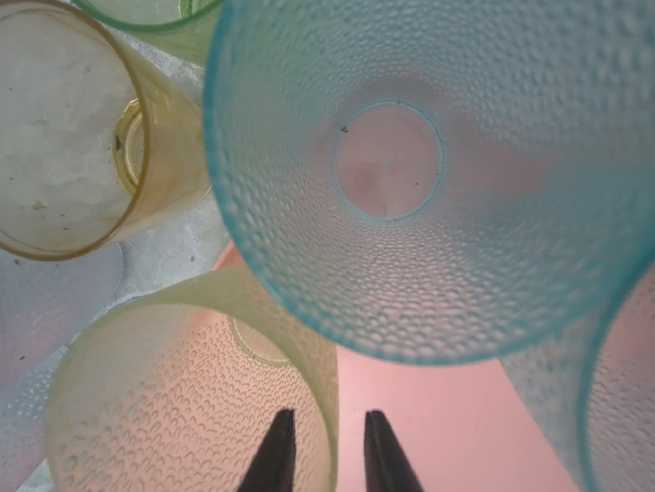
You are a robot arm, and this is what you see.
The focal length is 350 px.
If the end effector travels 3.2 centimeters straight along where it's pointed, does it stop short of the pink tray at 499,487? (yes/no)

Yes.

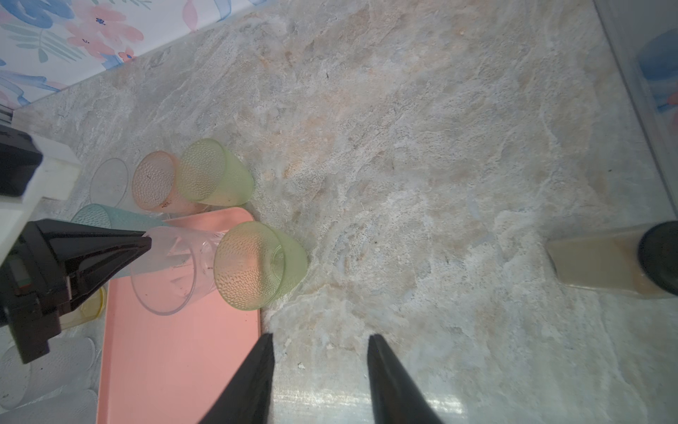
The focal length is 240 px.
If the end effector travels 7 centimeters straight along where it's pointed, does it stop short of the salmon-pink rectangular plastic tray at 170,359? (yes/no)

Yes.

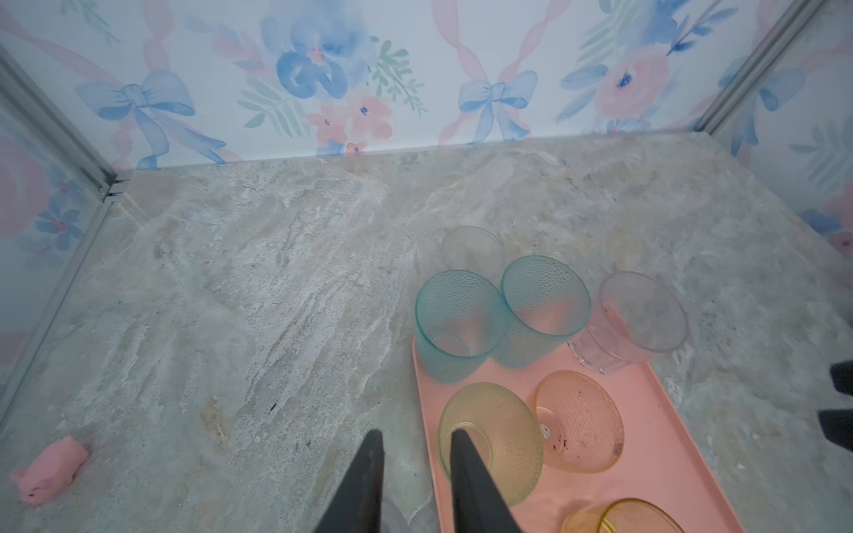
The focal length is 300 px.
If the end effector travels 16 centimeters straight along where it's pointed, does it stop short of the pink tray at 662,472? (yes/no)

No.

